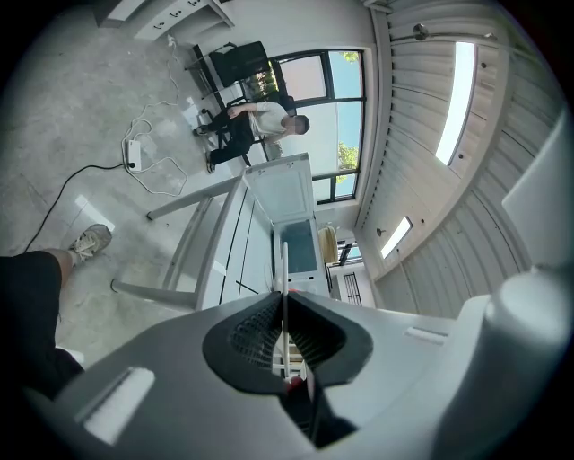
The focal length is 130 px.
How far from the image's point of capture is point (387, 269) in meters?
2.576

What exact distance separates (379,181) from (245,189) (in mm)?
3443

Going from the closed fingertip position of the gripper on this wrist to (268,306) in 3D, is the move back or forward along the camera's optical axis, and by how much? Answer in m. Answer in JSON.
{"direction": "back", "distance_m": 0.029}

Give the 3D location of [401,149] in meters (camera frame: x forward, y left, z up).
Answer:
(1.738, -2.041, 1.385)

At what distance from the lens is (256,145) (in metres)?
2.176

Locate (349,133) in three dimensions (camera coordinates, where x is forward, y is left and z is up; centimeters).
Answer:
(236.5, -136.3, 201.5)

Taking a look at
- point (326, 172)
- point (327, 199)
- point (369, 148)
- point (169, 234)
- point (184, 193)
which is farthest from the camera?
point (327, 199)

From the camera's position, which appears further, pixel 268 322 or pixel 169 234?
pixel 169 234

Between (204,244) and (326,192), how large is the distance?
366.7 cm

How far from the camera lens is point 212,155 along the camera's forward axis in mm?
1313

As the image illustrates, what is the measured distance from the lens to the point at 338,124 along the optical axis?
7.313ft

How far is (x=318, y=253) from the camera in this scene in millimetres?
627

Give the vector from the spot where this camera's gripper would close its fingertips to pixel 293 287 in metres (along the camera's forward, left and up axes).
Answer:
(0.444, -0.030, -0.198)

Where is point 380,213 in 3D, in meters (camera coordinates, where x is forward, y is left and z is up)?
(3.003, -2.423, 0.383)

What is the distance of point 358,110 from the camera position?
196.0 cm

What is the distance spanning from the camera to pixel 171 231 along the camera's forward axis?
32.57 inches

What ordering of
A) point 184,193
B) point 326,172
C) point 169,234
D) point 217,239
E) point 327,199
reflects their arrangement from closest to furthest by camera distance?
1. point 217,239
2. point 169,234
3. point 184,193
4. point 326,172
5. point 327,199

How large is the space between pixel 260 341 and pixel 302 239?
0.640m

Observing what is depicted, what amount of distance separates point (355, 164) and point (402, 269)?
8.538ft

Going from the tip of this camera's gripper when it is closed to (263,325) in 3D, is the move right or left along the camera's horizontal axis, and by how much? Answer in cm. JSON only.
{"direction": "left", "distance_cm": 2.2}

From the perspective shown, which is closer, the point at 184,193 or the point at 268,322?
the point at 268,322

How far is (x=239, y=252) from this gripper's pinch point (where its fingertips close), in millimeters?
306

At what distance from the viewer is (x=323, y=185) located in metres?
3.455

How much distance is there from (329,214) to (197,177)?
3492 mm

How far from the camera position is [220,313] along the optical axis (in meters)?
0.066

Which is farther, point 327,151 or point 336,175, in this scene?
point 336,175

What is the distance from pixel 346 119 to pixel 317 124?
62.3 cm
